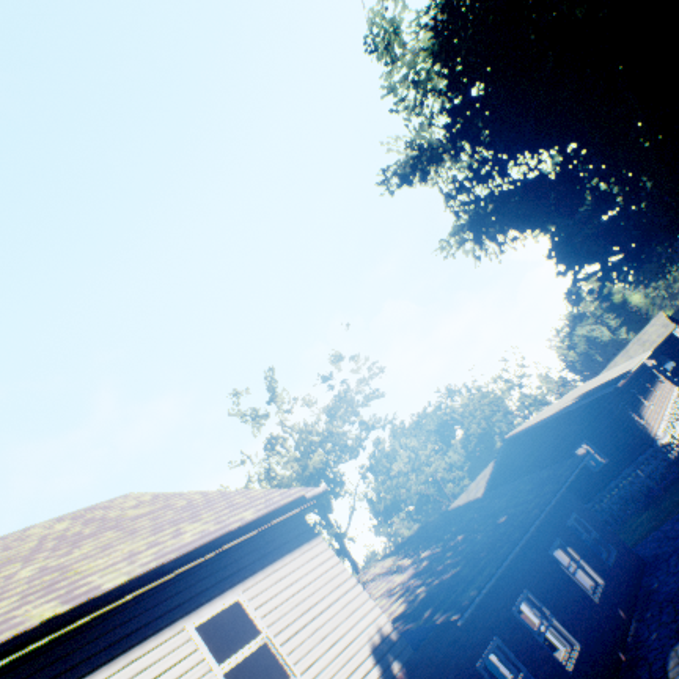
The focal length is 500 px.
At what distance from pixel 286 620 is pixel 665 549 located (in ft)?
41.9

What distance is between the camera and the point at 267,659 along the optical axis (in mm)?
10358

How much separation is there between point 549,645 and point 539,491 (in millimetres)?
4255

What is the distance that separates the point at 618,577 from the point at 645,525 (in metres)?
6.37

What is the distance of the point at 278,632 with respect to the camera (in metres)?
7.49

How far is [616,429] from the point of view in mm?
25511

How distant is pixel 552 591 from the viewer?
37.4 ft

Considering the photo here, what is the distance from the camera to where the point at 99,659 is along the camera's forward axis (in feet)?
20.2

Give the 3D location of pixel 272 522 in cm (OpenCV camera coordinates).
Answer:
(-119, 336, 897)

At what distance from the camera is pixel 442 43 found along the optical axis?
28983 millimetres

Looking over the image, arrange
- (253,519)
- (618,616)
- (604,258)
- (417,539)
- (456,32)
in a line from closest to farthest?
(253,519) < (618,616) < (417,539) < (456,32) < (604,258)

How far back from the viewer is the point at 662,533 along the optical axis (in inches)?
620

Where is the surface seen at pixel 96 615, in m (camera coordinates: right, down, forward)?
(-3.13, 3.60, 6.44)

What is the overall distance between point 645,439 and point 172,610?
25.5 m

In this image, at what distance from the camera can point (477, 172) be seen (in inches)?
1188

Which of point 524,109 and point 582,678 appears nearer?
point 582,678

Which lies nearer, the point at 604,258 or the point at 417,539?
the point at 417,539

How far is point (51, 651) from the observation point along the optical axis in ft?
19.7

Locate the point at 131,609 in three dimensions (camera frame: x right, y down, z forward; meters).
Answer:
(-2.85, 3.74, 6.83)

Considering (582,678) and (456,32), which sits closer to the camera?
(582,678)

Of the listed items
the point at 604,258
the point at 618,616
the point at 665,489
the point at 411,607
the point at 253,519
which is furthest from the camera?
the point at 604,258

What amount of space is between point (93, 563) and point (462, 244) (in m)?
30.3

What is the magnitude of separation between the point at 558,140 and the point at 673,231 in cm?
840
